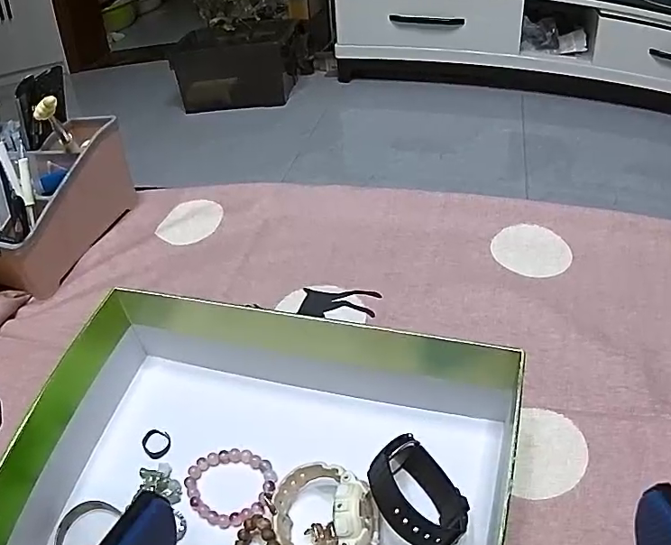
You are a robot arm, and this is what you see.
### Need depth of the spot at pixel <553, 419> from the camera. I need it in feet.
Roughly 1.1 ft.

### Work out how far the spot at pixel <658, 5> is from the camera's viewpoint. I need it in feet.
Somewhere near 4.6 ft.

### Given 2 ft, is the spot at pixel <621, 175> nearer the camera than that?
Nope

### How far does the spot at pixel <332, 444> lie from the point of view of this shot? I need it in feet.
Approximately 1.1 ft.

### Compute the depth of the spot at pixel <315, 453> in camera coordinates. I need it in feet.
Around 1.1 ft.

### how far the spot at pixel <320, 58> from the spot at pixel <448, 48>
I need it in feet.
I'd say 1.6 ft.

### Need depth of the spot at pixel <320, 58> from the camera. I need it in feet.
Looks like 6.3 ft.

